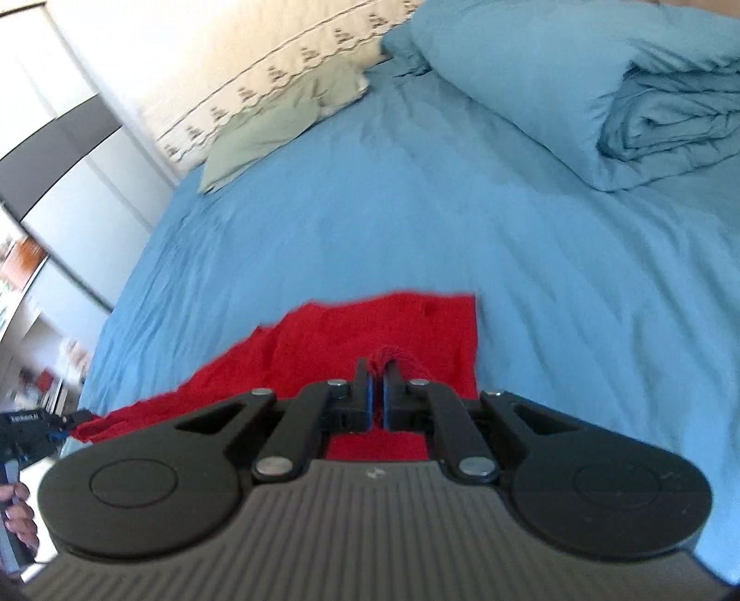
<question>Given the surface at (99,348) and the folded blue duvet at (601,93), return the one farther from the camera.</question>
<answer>That's the surface at (99,348).</answer>
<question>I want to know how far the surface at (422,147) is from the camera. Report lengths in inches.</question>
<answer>23.1 inches.</answer>
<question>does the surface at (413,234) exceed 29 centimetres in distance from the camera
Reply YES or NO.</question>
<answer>YES</answer>
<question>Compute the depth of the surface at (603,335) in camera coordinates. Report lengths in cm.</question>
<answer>Roughly 26.0 centimetres.</answer>
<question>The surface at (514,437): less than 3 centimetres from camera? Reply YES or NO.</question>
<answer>NO</answer>
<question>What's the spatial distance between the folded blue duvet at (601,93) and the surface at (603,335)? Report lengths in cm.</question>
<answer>~23.3 centimetres</answer>
